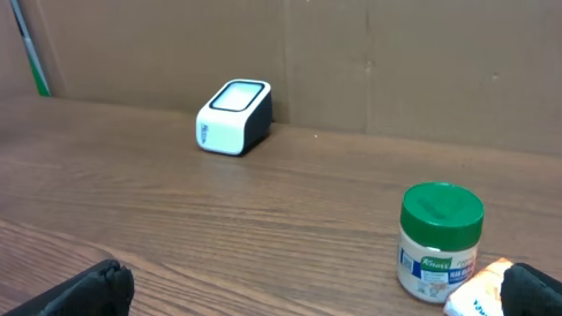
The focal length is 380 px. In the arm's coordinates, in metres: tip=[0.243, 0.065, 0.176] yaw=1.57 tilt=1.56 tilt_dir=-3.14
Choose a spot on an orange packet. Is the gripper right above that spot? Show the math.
Orange packet: at (484, 306)
Going straight down, the gripper lands: below the image
Gap right in the image ~ 0.117 m
Gap up in the image ~ 0.132 m
Image right, in the arm's axes = (cos(yaw), sin(yaw)) = (cos(1.57), sin(1.57)) = (0.001, 1.000)
Image up, in the arm's axes = (-sin(yaw), cos(yaw)) = (-1.000, 0.001)
Move = gap right * image right + gap up * image up = 0.117 * (0.001, 1.000) + 0.132 * (-1.000, 0.001) = (-0.132, 0.117) m
Target = tip + move = (0.243, 0.065) + (-0.132, 0.117) = (0.111, 0.182) m
Distance to move = sqrt((-0.132)**2 + 0.117**2) = 0.176 m
Lined up (within 0.02 m)? 0.176 >= 0.02, so no
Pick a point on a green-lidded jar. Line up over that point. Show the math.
Green-lidded jar: at (440, 240)
Going straight down, the gripper lands: below the image
Gap right in the image ~ 0.085 m
Gap up in the image ~ 0.159 m
Image right, in the arm's axes = (cos(yaw), sin(yaw)) = (cos(1.57), sin(1.57)) = (0.001, 1.000)
Image up, in the arm's axes = (-sin(yaw), cos(yaw)) = (-1.000, 0.001)
Move = gap right * image right + gap up * image up = 0.085 * (0.001, 1.000) + 0.159 * (-1.000, 0.001) = (-0.159, 0.085) m
Target = tip + move = (0.243, 0.065) + (-0.159, 0.085) = (0.084, 0.150) m
Distance to move = sqrt((-0.159)**2 + 0.085**2) = 0.180 m
Already lined up (within 0.02 m)? 0.180 >= 0.02, so no
